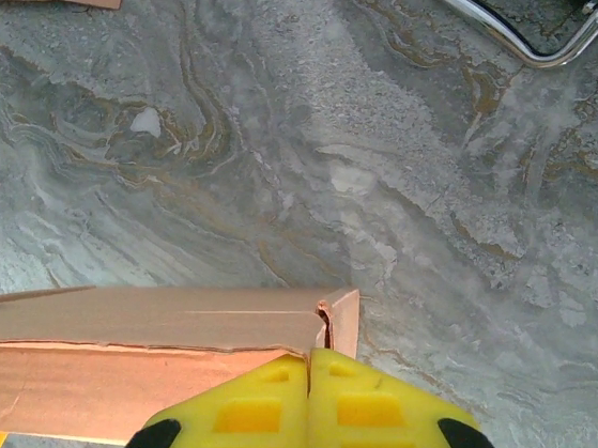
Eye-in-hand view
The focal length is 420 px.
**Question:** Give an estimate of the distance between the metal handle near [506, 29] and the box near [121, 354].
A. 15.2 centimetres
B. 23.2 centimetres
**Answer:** B

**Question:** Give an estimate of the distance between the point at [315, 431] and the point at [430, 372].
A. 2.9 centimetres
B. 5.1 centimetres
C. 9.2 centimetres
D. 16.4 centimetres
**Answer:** D

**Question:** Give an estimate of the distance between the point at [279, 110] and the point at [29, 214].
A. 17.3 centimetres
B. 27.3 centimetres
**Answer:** A

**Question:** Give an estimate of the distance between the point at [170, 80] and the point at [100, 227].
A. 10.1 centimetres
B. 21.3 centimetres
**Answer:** A

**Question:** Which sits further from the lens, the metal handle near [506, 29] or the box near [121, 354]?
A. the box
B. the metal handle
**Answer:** B

